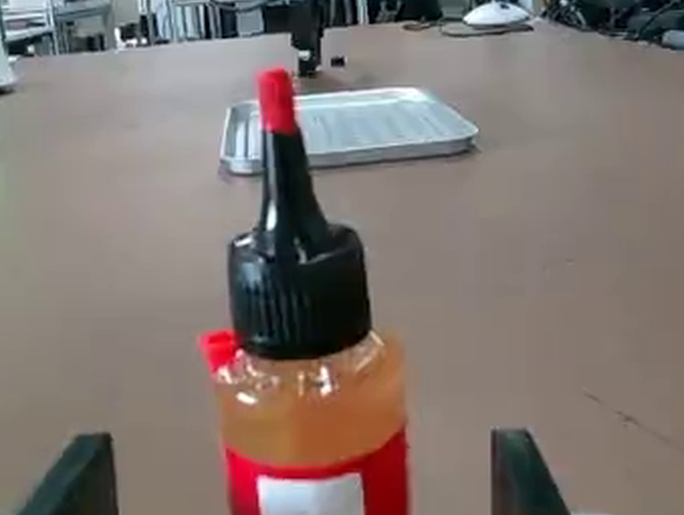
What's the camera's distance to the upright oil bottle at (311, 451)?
12.3 centimetres
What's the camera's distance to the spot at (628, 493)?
21.9 centimetres
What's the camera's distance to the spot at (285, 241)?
12.0 centimetres
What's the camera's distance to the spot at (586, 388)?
27.0 centimetres
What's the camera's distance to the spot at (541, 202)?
46.0 centimetres
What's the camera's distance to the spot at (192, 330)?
33.7 centimetres
